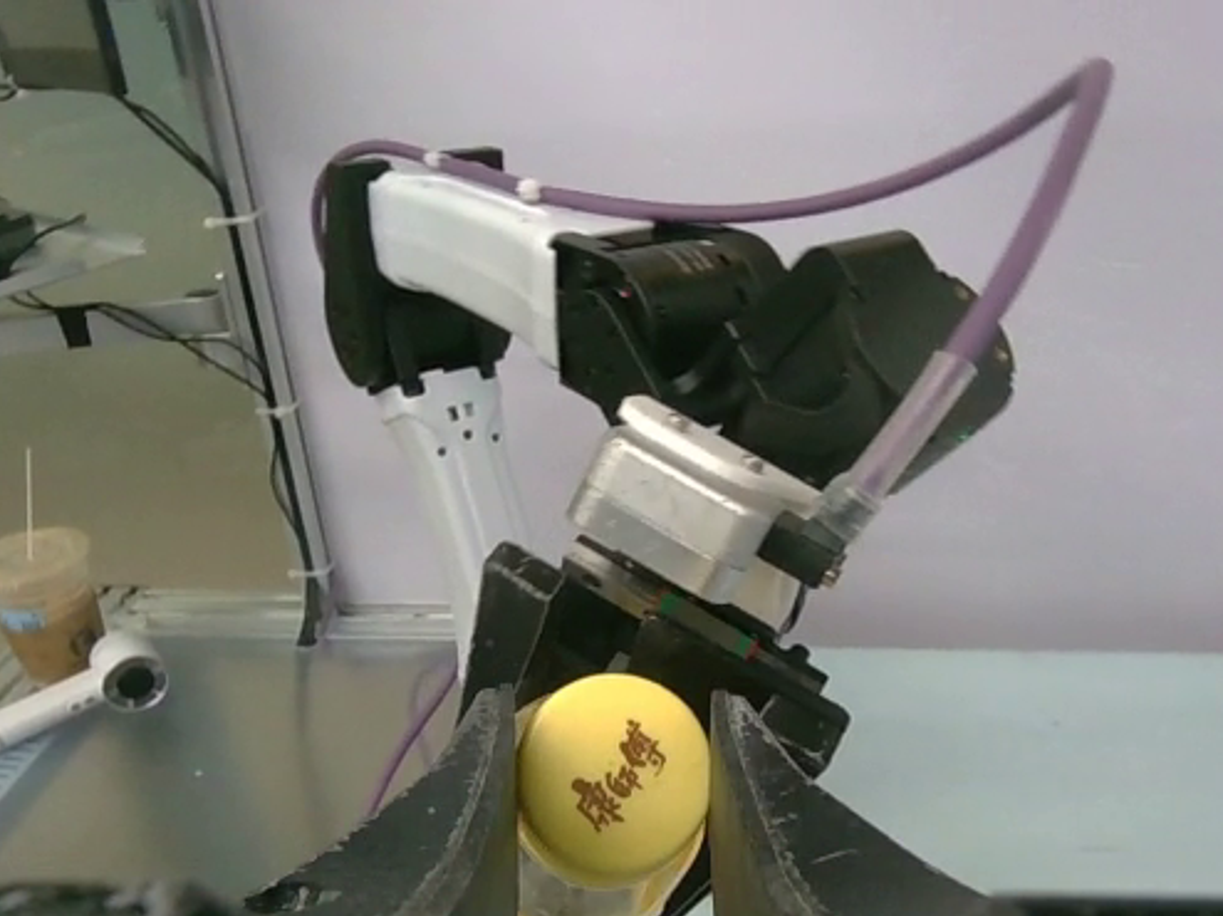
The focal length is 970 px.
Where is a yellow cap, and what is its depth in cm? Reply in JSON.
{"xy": [612, 753], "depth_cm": 13.5}
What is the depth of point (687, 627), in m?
0.26
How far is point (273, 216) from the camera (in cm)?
76.3
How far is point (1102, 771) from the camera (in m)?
0.74
